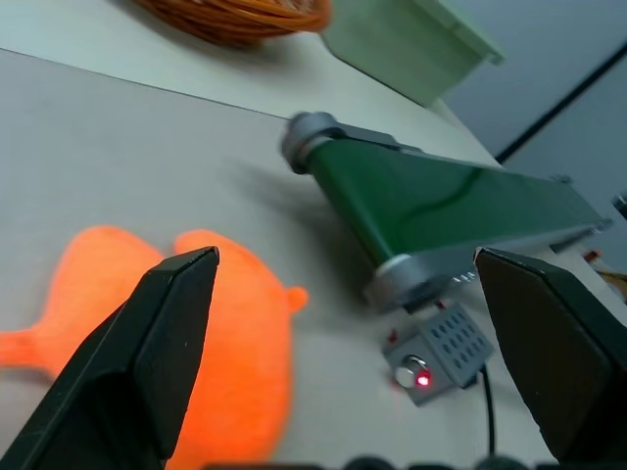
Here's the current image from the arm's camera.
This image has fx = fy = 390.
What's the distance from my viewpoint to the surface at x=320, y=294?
About 23.4cm from the camera.
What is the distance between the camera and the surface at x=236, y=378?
It's roughly 13.9cm from the lens.
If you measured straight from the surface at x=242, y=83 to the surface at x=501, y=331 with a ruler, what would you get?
I get 31.4cm.
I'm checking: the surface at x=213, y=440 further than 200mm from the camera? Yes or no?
no
